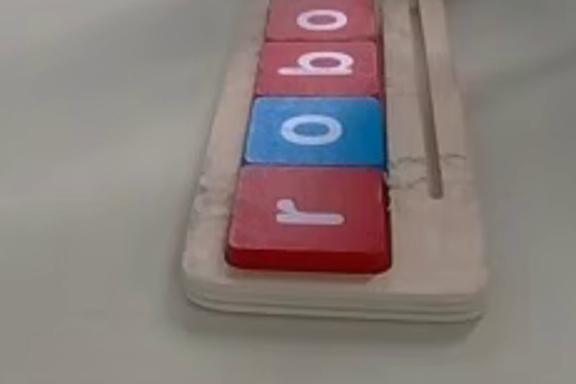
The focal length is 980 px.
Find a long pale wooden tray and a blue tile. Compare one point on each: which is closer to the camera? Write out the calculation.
Long pale wooden tray: at (432, 283), depth ≈ 18.7 cm
Blue tile: at (290, 130), depth ≈ 22.9 cm
Depths: 18.7 < 22.9
Closer: long pale wooden tray
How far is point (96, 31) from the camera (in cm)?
30.8
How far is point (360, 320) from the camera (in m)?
0.19
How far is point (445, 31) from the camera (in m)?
0.28
